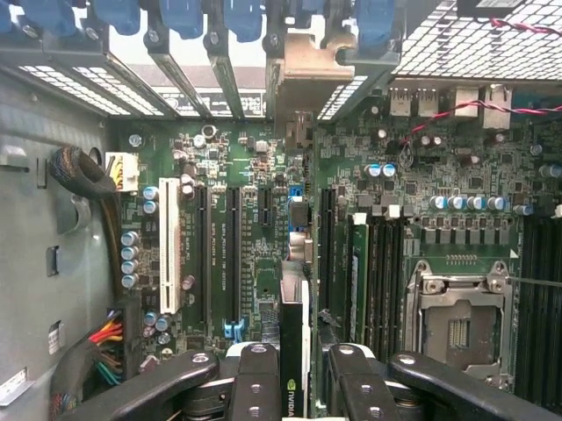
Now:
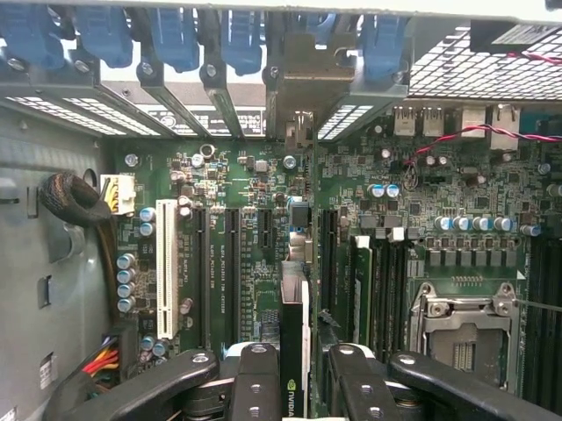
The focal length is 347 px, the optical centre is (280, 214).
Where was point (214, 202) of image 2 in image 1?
[216, 181]
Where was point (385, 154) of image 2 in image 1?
[382, 134]
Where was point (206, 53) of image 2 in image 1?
[210, 23]
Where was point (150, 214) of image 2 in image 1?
[153, 192]
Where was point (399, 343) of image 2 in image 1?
[396, 320]
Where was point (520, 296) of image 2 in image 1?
[513, 274]
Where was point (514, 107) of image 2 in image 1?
[506, 87]
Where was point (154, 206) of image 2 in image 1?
[157, 185]
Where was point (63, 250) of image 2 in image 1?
[70, 222]
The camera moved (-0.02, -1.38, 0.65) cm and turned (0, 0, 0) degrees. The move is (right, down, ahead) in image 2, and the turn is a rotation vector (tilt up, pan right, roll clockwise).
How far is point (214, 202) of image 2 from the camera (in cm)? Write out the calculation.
Same point in image 1: (216, 181)
Lens distortion: small
With the camera's turn undone = (216, 181) rotated by (0, 0, 0) degrees = (216, 181)
Disparity in y = 181 - 202 = -21 px
Pixels from centre = 181 - 214 = -33 px
Depth = (focal length * move down - pixels from centre * move ahead) / disparity = (347 * (-1.38) - (-33) * 0.65) / (-21) = (-478.86 - (-21.45)) / (-21) = -457.41 / (-21) = 21.8 cm
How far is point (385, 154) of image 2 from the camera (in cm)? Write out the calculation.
Same point in image 1: (382, 134)
Lens distortion: small
With the camera's turn undone = (382, 134) rotated by (0, 0, 0) degrees = (382, 134)
Disparity in y = 134 - 154 = -20 px
Pixels from centre = 134 - 214 = -80 px
Depth = (focal length * move down - pixels from centre * move ahead) / disparity = (347 * (-1.38) - (-80) * 0.65) / (-20) = (-478.86 - (-52)) / (-20) = -426.86 / (-20) = 21.3 cm
